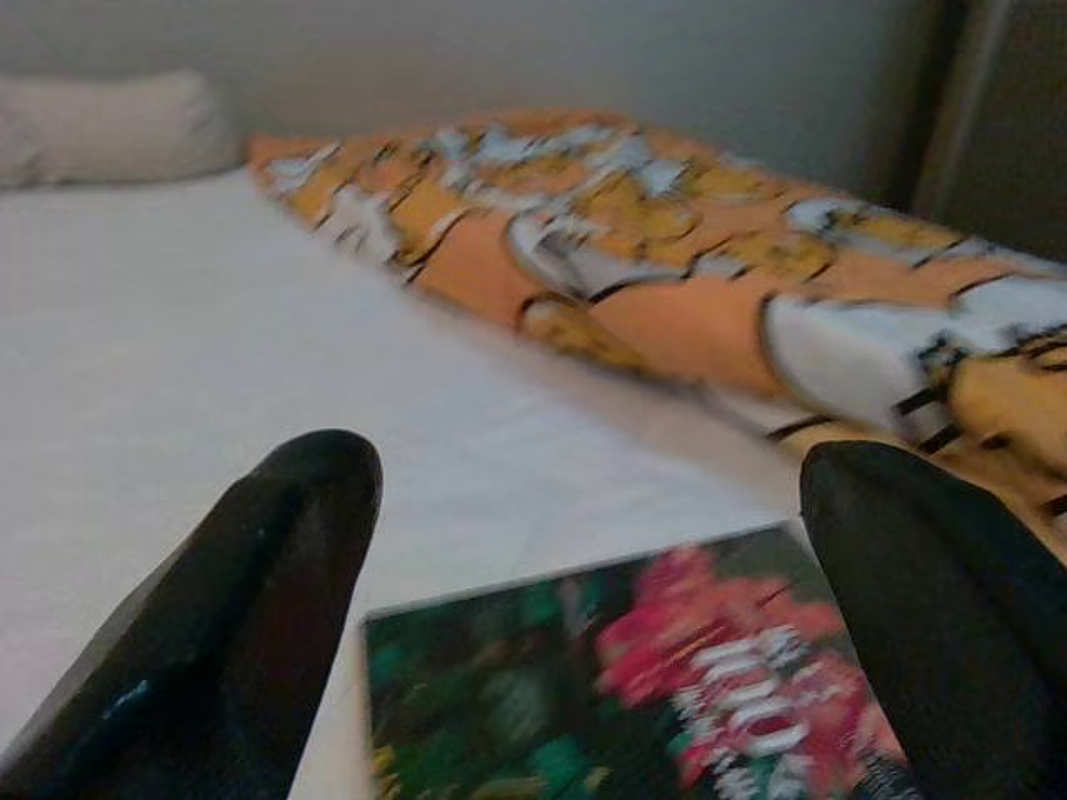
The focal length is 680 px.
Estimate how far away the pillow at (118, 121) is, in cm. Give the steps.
Actual span ≈ 13.2 cm
Edge pixels: (116, 82), (121, 180)
Apparent span = √((121 − 116)² + (180 − 82)²) = 98 px
Depth = focal length × actual span ÷ apparent span = 680 × 13.2 ÷ 98 = 91.6 cm
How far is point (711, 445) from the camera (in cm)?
39.2
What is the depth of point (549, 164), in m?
0.92
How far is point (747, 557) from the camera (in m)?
0.30
